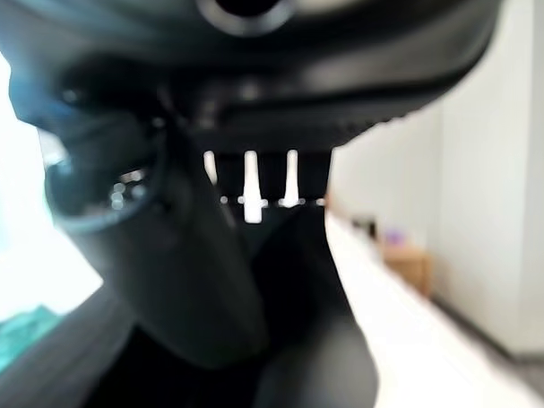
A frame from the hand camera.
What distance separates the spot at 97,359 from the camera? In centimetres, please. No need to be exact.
About 6 centimetres.
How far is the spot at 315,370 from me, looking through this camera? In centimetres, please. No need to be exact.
About 7 centimetres.
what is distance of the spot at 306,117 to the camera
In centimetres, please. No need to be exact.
About 6 centimetres.
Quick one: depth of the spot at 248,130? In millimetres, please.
About 67 millimetres.
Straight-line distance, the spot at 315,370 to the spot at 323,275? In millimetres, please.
About 29 millimetres.
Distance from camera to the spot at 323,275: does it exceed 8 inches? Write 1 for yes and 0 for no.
0
